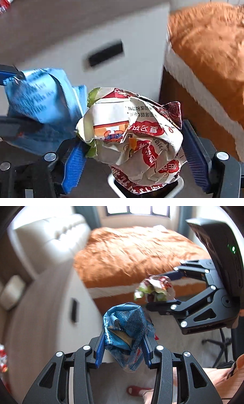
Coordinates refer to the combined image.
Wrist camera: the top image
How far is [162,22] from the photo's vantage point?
32.8 cm

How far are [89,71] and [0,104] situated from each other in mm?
190

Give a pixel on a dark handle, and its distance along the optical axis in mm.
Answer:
(105, 54), 314 mm

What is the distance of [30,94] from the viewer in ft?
0.36

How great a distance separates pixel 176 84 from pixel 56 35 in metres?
0.59

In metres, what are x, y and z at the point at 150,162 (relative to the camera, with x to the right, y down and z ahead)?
(0.016, 0.038, 0.091)

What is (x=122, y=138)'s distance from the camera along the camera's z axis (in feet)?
0.29

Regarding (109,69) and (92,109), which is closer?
(92,109)

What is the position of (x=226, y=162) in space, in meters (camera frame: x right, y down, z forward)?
(0.049, 0.032, 0.064)

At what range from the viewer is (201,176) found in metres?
0.07

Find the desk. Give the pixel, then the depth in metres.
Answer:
(72, 14), 0.237 metres

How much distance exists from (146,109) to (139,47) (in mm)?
281

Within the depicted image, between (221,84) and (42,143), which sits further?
(221,84)

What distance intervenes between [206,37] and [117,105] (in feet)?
2.12

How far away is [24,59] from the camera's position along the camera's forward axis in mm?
206

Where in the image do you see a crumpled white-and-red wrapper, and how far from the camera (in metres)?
(137,136), 0.092 metres

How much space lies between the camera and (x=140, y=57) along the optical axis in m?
0.38

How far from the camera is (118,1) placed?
0.829 feet

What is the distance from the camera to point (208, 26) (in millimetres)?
618

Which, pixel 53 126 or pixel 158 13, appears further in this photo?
pixel 158 13
